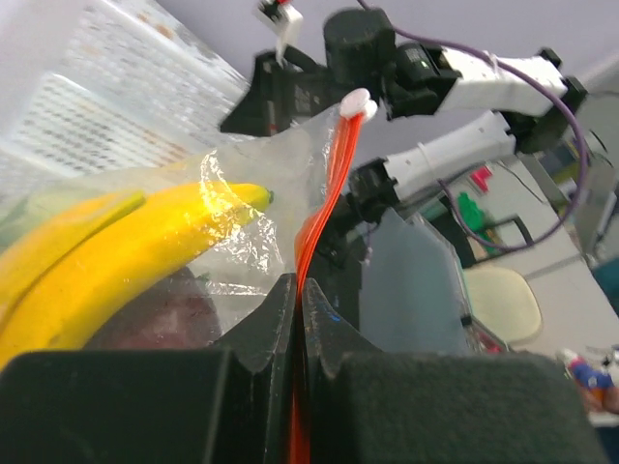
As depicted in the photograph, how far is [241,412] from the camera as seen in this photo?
1.51 inches

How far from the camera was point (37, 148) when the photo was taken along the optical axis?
0.388 m

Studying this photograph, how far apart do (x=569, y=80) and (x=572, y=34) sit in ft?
1.081

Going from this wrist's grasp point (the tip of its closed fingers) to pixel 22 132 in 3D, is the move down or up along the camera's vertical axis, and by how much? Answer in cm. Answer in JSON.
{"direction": "up", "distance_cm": 12.3}

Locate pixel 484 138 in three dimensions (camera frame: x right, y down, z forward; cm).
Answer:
(27.1, -14.4, 56.0)

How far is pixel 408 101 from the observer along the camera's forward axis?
0.425m

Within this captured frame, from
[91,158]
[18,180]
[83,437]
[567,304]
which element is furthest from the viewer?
[567,304]

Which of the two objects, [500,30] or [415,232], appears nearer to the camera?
[500,30]

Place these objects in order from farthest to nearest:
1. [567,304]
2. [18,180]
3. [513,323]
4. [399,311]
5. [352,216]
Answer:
[567,304]
[513,323]
[399,311]
[352,216]
[18,180]

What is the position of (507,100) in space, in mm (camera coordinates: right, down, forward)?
(268, -177, 489)

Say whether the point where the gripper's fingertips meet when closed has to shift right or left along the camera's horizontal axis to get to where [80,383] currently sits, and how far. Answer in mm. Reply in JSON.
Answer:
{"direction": "left", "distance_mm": 17}

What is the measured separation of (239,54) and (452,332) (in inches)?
30.25

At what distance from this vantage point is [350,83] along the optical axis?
1.368 ft

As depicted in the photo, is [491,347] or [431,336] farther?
[491,347]

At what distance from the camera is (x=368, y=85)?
0.427 metres

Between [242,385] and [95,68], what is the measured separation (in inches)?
23.09

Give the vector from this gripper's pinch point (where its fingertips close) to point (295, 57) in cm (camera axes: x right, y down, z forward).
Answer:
(-0.6, -22.4, 28.8)

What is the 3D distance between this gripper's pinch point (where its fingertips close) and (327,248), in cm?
51.0

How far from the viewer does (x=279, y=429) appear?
6.1 cm

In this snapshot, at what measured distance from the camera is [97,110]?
0.467m

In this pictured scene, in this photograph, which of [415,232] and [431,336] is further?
[415,232]

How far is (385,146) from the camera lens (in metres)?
0.935

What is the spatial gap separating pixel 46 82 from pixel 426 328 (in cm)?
75.0

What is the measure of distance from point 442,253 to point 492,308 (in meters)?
0.422

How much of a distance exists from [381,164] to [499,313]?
95.7 cm

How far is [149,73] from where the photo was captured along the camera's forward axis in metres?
0.574

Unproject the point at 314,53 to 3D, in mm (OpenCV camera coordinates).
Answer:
(27, -380, 787)
